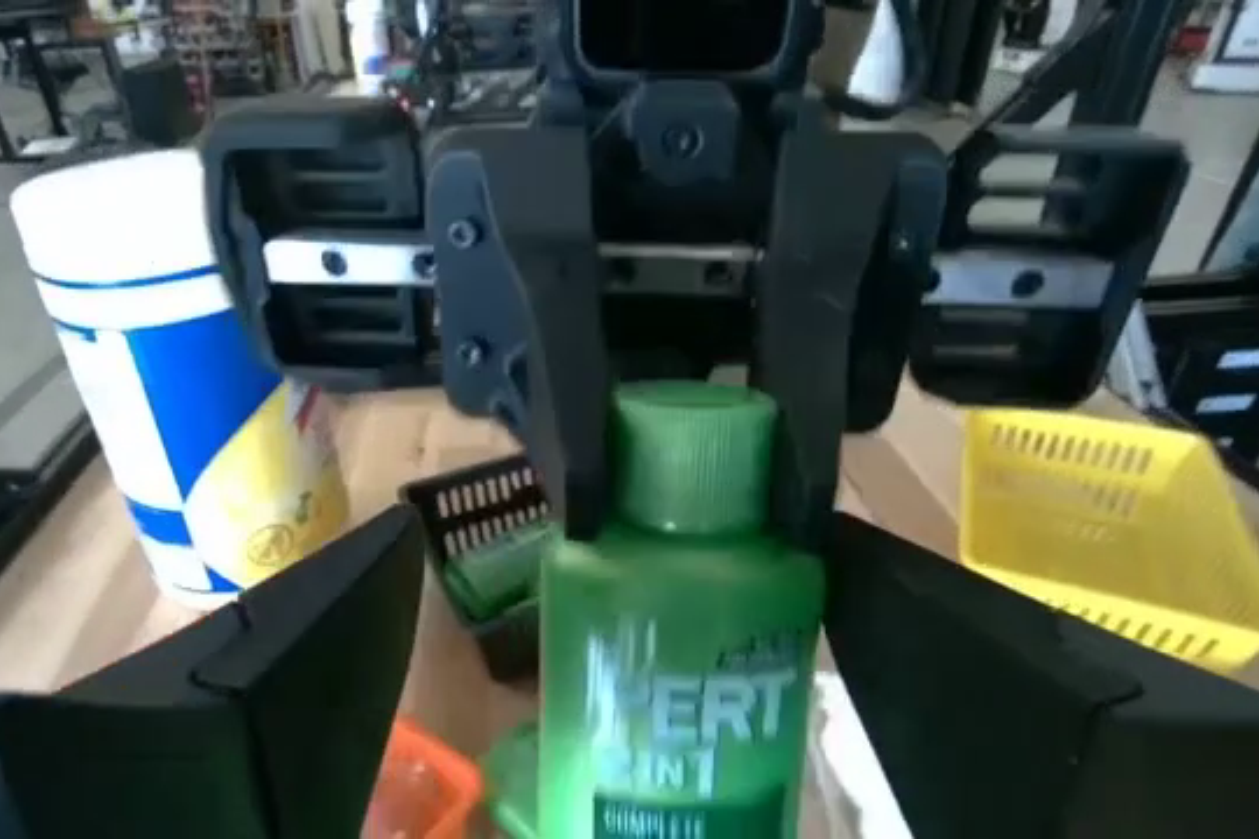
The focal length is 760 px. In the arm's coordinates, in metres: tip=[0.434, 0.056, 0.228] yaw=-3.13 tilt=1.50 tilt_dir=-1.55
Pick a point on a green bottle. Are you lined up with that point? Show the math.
Green bottle: at (674, 609)
Going straight down, the gripper lands at: (621, 557)
Offset right in the image ≈ 0.005 m
Offset up in the image ≈ -0.021 m
Image right, in the arm's axes = (cos(yaw), sin(yaw)) = (cos(-3.13), sin(-3.13)) = (-1.000, -0.012)
Image up, in the arm's axes = (-sin(yaw), cos(yaw)) = (0.012, -1.000)
Move = offset right × image right + offset up × image up = 0.005 × (-1.000, -0.012) + (-0.021) × (0.012, -1.000) = (-0.005, 0.021) m
New position = tip + move = (0.434, 0.056) + (-0.005, 0.021) = (0.429, 0.077) m
Distance to move = √((-0.005)² + 0.021²) = 0.022 m
Lined up (within 0.02 m)? 0.022 ≥ 0.02, so no
